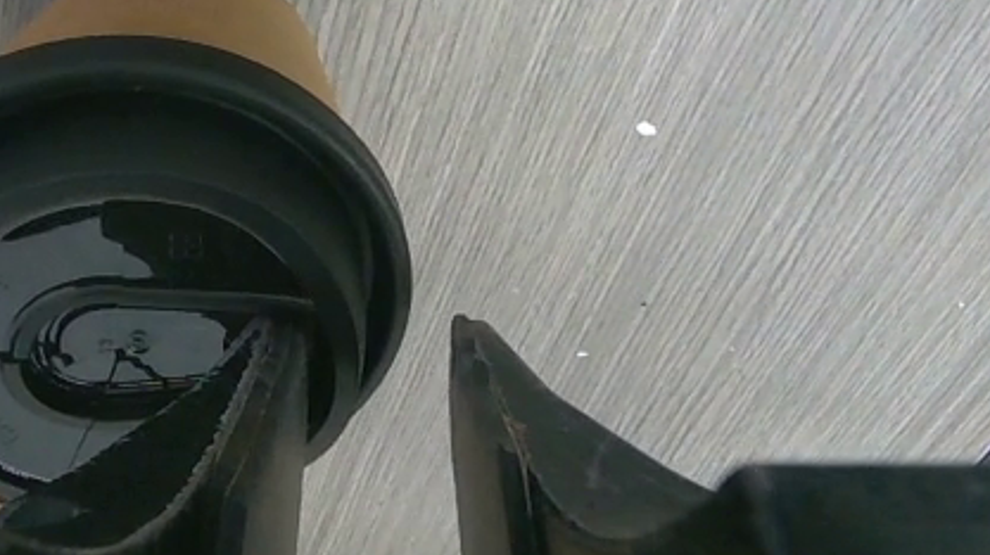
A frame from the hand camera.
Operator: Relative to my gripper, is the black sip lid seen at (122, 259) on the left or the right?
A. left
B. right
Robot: A
